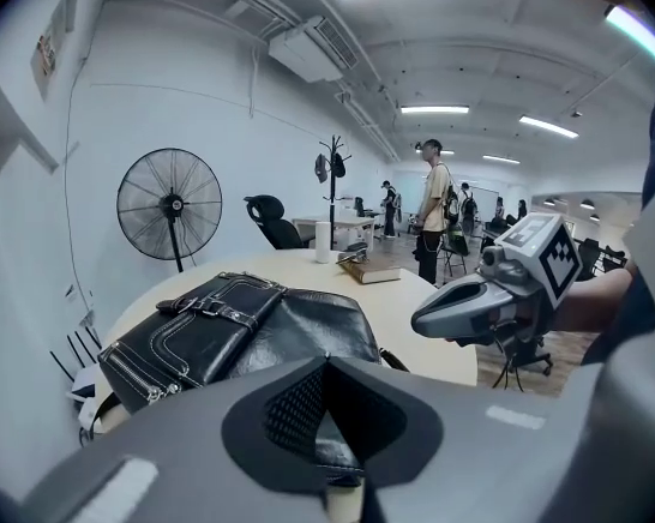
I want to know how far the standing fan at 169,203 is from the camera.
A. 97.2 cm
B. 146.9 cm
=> A.
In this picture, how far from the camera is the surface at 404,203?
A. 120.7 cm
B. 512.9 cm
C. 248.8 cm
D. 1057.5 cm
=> B.
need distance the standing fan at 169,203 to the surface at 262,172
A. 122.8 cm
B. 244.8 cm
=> A.
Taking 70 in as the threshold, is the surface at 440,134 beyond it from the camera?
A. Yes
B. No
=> A.
